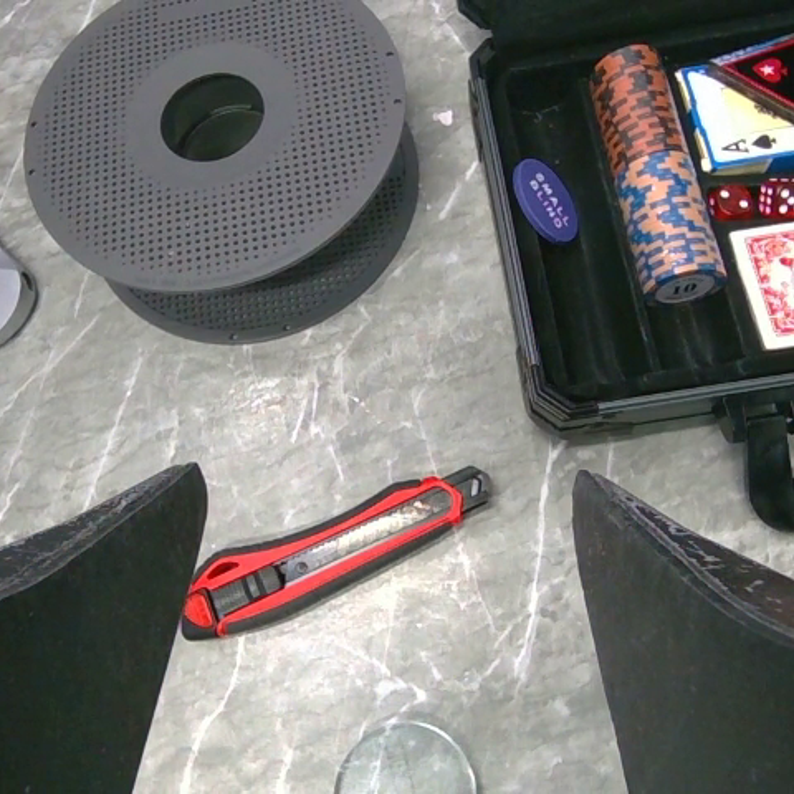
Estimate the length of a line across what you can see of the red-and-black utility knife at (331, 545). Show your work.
Real span ~ 3.2 cm
Edges: (322, 523), (347, 586)
Apparent span = sqrt((347 - 322)**2 + (586 - 523)**2) = 68 px
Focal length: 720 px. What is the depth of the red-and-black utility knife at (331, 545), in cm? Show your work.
Depth = focal length * real span / apparent span = 720 * 3.2 / 68 = 33.9 cm
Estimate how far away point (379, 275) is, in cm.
39.8
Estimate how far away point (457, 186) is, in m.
0.410
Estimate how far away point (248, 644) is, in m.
0.345
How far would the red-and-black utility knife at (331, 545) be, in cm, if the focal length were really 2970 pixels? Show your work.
Depth = focal length * real span / apparent span = 2970 * 3.2 / 68 = 139.8 cm
